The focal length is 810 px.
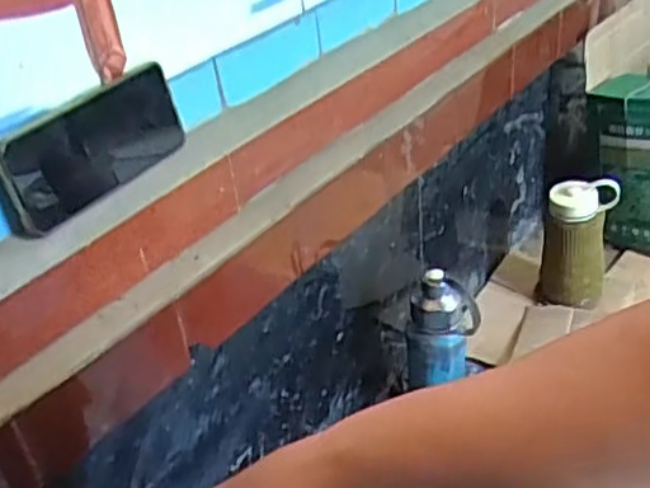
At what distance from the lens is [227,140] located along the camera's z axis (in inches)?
27.59

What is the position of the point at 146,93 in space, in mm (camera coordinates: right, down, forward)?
(-134, -113, 612)

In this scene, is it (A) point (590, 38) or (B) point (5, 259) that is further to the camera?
(A) point (590, 38)

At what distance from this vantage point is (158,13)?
29.36 inches

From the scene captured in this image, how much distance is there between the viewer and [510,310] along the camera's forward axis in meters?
1.18

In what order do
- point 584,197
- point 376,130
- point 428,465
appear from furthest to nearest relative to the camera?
point 584,197
point 376,130
point 428,465

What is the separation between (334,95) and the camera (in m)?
0.78

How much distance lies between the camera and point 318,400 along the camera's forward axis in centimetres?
93.4

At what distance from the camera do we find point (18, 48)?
575mm

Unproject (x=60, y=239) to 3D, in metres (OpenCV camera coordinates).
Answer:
(-0.186, -0.003, 0.576)

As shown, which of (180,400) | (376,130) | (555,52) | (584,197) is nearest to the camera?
(180,400)

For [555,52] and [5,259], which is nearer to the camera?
[5,259]

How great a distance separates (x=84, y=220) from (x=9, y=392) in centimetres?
12.9

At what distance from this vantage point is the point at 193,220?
2.154 ft

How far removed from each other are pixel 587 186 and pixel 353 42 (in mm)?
432

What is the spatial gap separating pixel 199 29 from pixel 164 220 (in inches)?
8.71

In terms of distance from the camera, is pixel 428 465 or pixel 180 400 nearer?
pixel 428 465

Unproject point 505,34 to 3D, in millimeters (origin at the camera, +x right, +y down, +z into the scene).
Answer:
(216, -250, 959)

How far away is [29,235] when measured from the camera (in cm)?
57.5

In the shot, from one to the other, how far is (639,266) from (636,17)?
41.0cm

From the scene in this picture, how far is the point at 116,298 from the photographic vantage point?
0.62 m

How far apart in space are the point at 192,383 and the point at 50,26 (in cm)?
33.1

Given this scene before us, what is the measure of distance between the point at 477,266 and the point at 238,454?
20.60 inches
